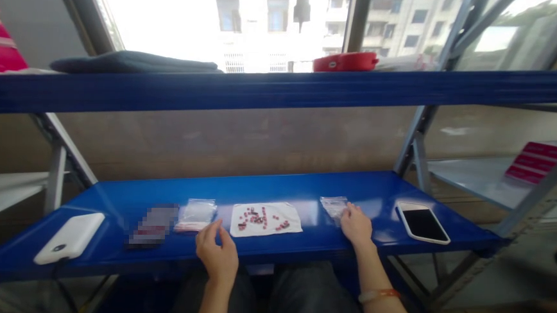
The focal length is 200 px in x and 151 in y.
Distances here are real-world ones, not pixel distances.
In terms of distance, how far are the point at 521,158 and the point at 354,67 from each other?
0.733 metres

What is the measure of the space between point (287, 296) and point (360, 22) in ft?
3.626

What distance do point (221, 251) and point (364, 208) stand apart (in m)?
0.710

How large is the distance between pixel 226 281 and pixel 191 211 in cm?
25.3

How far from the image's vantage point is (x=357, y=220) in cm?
46.3

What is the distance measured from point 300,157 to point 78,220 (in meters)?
0.847

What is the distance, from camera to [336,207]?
55.0 centimetres

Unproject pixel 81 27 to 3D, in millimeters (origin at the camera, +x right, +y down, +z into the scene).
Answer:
(-608, -530, 626)

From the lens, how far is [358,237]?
0.411m

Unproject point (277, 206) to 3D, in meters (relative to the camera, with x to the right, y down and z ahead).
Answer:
(-0.005, 0.186, 0.573)

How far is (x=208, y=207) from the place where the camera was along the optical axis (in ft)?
1.735

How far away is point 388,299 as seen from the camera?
308 mm

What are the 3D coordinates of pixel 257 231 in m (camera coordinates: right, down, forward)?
(-0.050, 0.234, 0.469)

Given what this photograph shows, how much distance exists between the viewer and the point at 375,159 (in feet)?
3.741

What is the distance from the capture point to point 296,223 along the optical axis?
502 mm

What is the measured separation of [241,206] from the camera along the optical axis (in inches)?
22.06

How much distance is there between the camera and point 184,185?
0.991 metres

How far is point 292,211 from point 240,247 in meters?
0.175
